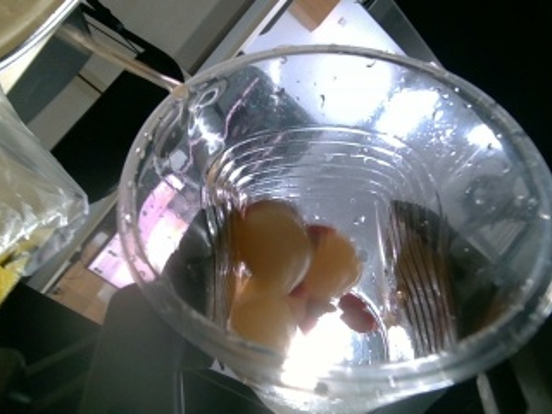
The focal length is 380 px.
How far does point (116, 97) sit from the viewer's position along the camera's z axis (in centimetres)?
92.4

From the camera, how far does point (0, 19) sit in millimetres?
92

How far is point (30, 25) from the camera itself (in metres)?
0.096

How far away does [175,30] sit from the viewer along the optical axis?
1.441 meters

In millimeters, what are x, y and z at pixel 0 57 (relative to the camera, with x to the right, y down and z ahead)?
(-68, -37, 92)

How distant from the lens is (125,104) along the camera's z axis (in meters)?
0.924

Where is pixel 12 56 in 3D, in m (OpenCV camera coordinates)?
(-0.067, -0.038, 0.095)

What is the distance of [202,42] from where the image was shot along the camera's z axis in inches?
57.50

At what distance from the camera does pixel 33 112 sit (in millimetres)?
1121

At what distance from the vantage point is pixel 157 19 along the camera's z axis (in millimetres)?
1423

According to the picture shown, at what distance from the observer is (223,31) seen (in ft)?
4.805
